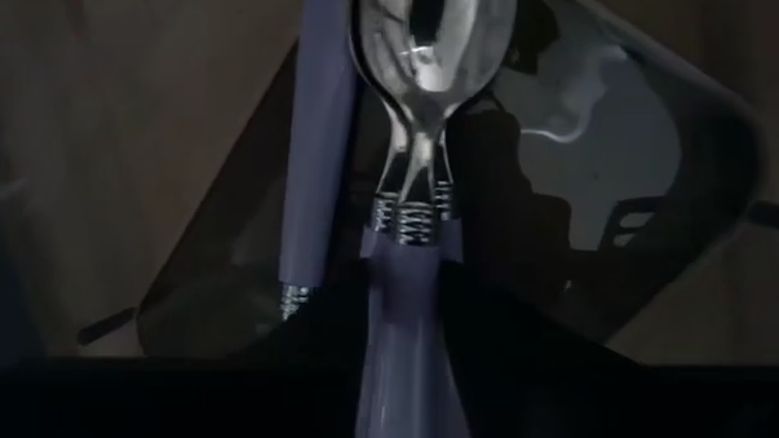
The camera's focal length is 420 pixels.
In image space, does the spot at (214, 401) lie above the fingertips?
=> No.
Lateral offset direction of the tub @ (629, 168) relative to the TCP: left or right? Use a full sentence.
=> To bring the tool in line with the tub @ (629, 168), nudge it right.
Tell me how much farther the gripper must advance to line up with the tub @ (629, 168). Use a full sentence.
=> Moving straight along its axis, the tool tip reaches the level of the tub @ (629, 168) after 0.7 centimetres.
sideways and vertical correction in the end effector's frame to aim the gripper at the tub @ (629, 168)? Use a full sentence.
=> In the gripper frame, pointing the fingers straight at the tub @ (629, 168) calls for a shift of 5.5 centimetres right and 2.9 centimetres up.
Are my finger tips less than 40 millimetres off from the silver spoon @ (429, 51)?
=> no
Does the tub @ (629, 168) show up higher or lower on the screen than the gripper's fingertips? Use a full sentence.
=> In the image, the tub @ (629, 168) appears higher than the gripper's fingertips.
